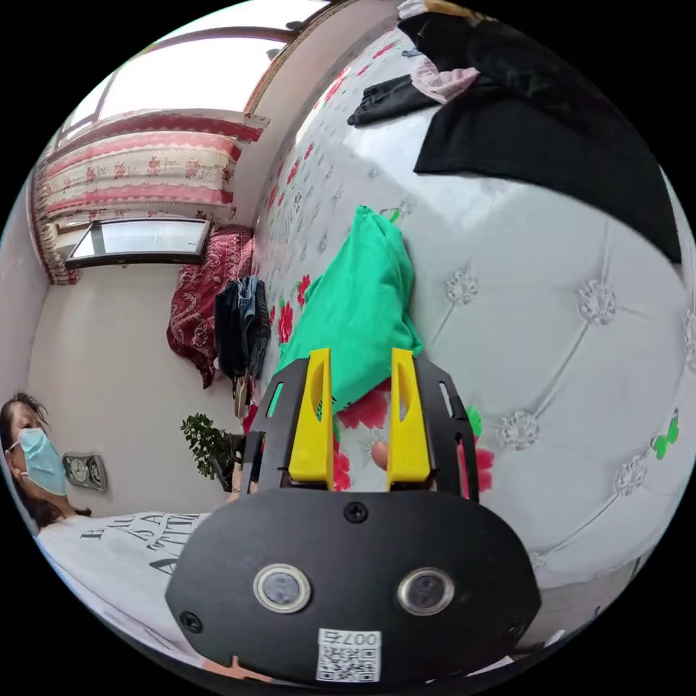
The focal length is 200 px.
Depth ordering question: the spot at (288, 299) in front of the spot at (261, 356) relative to the camera?
=> Yes.
For this image, is the spot at (292, 199) less than 160 cm away from the camera?
=> Yes.
Depth reading at the spot at (181, 328)?
=> About 131.4 cm.
Checking: how far is the spot at (278, 446) from my camera right now?
=> About 6.9 cm.
